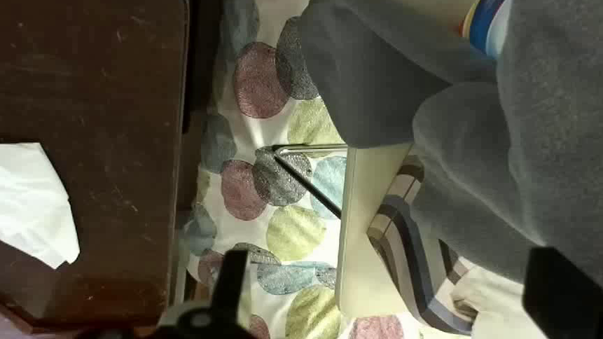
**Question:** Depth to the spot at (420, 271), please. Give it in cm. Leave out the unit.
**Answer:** 41

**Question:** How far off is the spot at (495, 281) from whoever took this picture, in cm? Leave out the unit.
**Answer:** 39

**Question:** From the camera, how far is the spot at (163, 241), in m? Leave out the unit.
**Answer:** 0.58

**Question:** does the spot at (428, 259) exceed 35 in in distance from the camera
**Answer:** nope

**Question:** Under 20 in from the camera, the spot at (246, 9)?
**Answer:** nope

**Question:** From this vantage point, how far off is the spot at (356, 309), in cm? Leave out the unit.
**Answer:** 56

